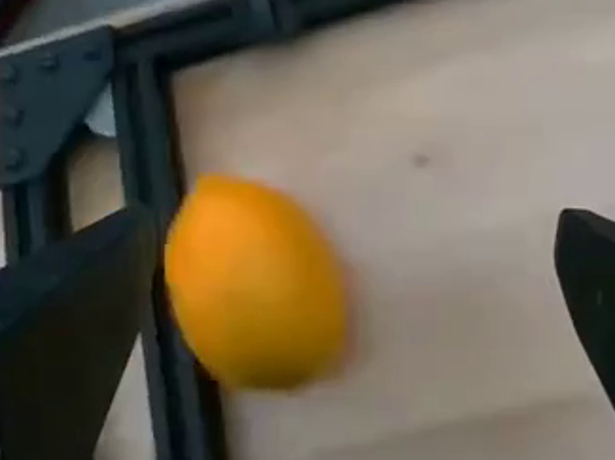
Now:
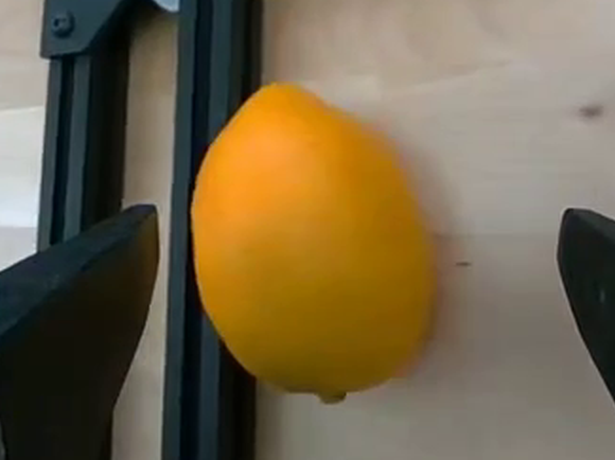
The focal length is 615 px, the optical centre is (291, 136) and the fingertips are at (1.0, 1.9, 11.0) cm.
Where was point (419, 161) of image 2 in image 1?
[315, 214]
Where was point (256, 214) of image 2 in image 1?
[224, 256]
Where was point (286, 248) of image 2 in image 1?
[249, 276]
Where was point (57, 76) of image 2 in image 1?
[10, 202]
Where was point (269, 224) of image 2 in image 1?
[235, 261]
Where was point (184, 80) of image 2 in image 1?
[130, 185]
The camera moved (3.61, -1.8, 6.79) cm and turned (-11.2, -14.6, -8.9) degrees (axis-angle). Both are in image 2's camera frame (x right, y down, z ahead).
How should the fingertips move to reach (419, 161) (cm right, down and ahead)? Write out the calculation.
Match in image 1: (315, 214)
Lens distortion: small
With the camera's turn undone = (315, 214) rotated by (11.2, 14.6, 8.9) degrees = (473, 109)
Disparity in x = 473 - 419 = 54 px
Pixels from centre = 473 - 291 = 182 px
Depth = (focal length × move right - pixels from centre × move ahead) / disparity = (615 × 3.61 - 182 × 6.79) / 54 = (2220.15 - 1235.78) / 54 = 984.37 / 54 = 18.2 cm
Right of the camera = (x - centre x) × depth / focal length = (419 - 291) × 18.2 / 615 = 3.8 cm
Down from the camera = (y - centre y) × depth / focal length = (161 - 136) × 18.2 / 615 = 0.7 cm
Offset = (right, down, depth) - fingertips = (3.8, 0.7, 18.2) - (1.0, 1.9, 11.0) = (2.8, -1.2, 7.2) cm
Would the fingertips close on that exact spot? no
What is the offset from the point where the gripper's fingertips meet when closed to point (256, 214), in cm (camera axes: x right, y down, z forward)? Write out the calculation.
Match in image 1: (224, 256)
Lens distortion: small
With the camera's turn undone = (224, 256) rotated by (11.2, 14.6, 8.9) degrees = (373, 135)
Disparity in x = 373 - 256 = 117 px
Pixels from centre = 373 - 291 = 82 px
Depth = (focal length × move right - pixels from centre × move ahead) / disparity = (615 × 3.61 - 82 × 6.79) / 117 = (2220.15 - 556.78) / 117 = 1663.37 / 117 = 14.2 cm
Right of the camera = (x - centre x) × depth / focal length = (256 - 291) × 14.2 / 615 = -0.8 cm
Down from the camera = (y - centre y) × depth / focal length = (214 - 136) × 14.2 / 615 = 1.8 cm
Offset = (right, down, depth) - fingertips = (-0.8, 1.8, 14.2) - (1.0, 1.9, 11.0) = (-1.8, -0.1, 3.2) cm
Would the fingertips close on that exact spot? no
